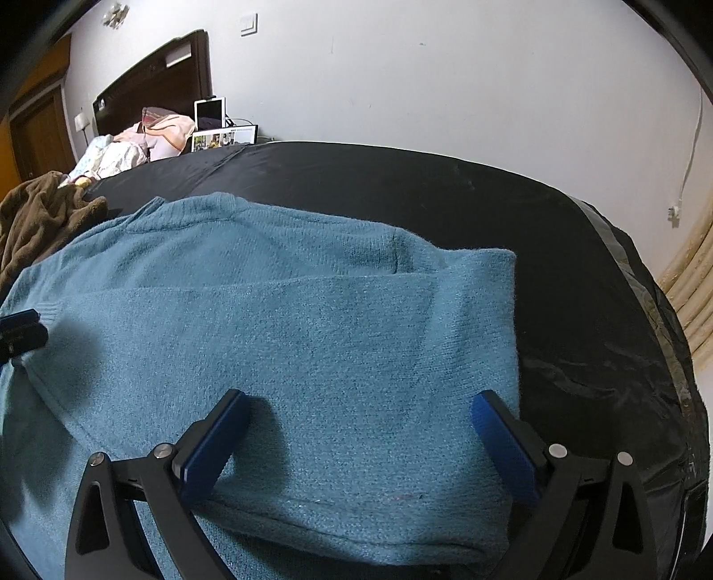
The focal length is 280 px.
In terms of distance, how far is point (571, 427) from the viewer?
117mm

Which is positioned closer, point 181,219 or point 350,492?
point 350,492

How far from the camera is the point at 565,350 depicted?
0.15m

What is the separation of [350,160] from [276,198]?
12.5cm

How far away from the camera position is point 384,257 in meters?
0.16

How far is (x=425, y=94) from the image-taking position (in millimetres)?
587

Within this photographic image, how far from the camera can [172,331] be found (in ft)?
0.42

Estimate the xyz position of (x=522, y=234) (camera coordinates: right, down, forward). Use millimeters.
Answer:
(161, -80, 230)

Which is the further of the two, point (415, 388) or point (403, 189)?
point (403, 189)

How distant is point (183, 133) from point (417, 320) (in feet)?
3.90

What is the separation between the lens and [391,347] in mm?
127

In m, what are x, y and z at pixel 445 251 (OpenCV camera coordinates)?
(0.055, -0.040, 0.166)

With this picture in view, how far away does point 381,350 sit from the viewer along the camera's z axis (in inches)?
4.96

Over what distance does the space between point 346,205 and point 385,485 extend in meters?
0.22

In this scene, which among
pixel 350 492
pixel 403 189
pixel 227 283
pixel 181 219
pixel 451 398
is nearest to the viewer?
pixel 350 492

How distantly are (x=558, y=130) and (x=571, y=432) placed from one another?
0.81 meters

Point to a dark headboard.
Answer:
(156,85)

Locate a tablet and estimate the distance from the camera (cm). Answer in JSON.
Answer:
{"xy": [210, 114], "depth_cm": 68.2}

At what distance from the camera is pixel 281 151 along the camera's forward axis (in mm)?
332
